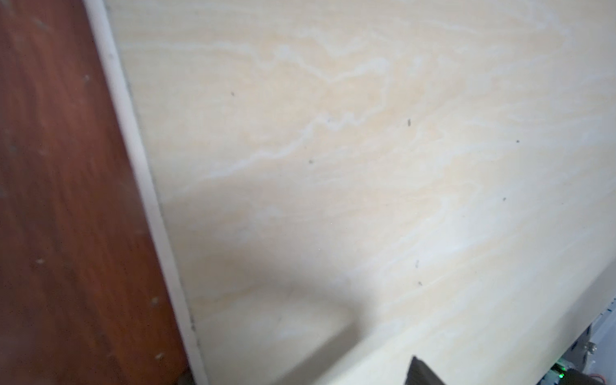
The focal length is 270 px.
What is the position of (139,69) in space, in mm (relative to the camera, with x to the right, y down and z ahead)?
(-40, -27, 67)

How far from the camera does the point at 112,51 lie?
0.07 m

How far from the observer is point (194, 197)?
0.249 ft

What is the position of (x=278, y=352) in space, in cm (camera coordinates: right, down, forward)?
(-1.1, 5.5, 9.7)

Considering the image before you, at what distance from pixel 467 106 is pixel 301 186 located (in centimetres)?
8.5

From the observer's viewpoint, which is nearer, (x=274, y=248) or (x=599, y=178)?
(x=274, y=248)

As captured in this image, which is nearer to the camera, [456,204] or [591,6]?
[456,204]

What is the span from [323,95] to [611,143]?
0.890 feet

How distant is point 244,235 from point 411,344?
9.9 centimetres

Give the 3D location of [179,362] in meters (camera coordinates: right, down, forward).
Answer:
(-0.043, 0.053, 0.087)

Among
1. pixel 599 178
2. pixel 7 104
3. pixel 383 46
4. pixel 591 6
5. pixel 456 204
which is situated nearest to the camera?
pixel 7 104

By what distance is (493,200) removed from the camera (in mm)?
141

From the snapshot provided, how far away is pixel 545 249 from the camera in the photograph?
18.7 centimetres

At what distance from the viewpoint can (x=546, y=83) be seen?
0.15 metres

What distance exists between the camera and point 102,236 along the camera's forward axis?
7.4 centimetres

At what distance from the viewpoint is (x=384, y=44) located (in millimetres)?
95

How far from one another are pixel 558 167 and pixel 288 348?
0.651 ft

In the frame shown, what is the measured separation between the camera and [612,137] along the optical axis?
21.7 centimetres

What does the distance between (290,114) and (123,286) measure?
6.7cm

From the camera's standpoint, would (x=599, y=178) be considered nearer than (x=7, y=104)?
No

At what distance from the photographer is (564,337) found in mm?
243

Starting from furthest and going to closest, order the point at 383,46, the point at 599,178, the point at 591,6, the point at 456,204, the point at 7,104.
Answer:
1. the point at 599,178
2. the point at 591,6
3. the point at 456,204
4. the point at 383,46
5. the point at 7,104

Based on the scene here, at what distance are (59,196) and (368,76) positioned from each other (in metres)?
0.09
